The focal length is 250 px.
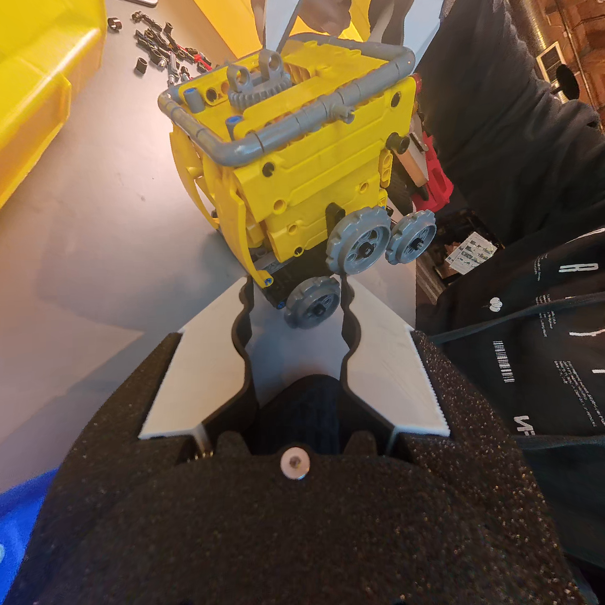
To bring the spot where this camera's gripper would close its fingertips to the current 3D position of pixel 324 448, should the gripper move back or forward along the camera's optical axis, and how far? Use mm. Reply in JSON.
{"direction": "forward", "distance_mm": 31}

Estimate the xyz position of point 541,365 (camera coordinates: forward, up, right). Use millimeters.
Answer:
(259, -64, 244)

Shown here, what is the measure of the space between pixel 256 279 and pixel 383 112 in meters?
0.10

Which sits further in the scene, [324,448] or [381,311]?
[324,448]

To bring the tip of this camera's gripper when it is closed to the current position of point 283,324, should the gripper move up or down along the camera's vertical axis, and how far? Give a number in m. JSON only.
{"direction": "down", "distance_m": 0.034}

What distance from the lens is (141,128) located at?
20.5 centimetres

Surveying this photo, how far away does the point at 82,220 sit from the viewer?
15.0 cm

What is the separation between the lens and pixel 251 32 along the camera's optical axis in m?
0.33

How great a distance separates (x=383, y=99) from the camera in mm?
106

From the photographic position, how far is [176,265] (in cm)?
18.1

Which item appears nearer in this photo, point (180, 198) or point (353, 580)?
point (353, 580)

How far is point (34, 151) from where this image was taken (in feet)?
0.40

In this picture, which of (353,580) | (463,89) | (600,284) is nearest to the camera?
(353,580)

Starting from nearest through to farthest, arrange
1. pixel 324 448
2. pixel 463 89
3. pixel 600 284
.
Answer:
1. pixel 324 448
2. pixel 600 284
3. pixel 463 89

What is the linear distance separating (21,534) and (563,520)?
36.3cm

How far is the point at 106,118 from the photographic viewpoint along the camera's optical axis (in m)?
0.19

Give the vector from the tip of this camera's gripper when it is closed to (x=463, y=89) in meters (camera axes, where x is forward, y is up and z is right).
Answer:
(0.149, 0.239, 0.192)

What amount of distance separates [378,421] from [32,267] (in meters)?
0.17

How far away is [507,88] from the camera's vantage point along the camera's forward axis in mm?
294

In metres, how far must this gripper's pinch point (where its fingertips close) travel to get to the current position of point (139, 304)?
0.10

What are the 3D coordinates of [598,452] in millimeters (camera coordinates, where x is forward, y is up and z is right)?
(212, -125, 247)

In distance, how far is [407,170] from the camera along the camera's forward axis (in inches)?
29.04

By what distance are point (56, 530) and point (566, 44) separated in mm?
8195

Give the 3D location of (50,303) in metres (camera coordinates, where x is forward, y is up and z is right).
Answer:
(0.127, 0.000, -0.126)

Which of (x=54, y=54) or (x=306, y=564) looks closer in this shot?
(x=306, y=564)

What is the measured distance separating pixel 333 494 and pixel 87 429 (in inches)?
2.35

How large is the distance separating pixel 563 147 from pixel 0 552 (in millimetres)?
538
